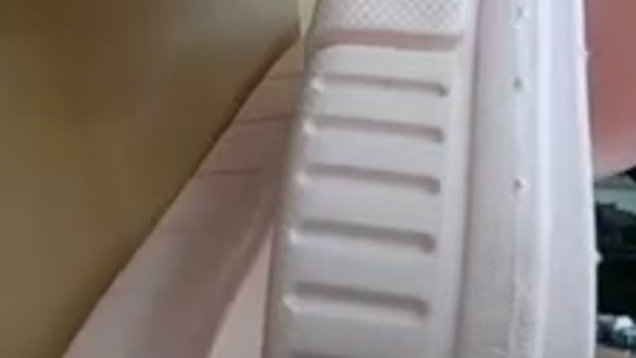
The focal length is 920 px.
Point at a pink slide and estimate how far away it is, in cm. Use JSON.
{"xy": [401, 328], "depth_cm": 7.2}
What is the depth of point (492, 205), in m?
0.07
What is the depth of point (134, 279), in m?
0.18
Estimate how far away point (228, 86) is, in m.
0.23
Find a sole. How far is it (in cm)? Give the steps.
Position in the image: (432, 262)
Edges: (280, 232), (592, 248)
Span in pixels = √((592 - 280)² + (248 - 232)²) = 312 px
Actual span ≈ 2.5 cm
Depth = focal length × actual span / span in pixels = 920 × 2.5 / 312 = 7.4 cm
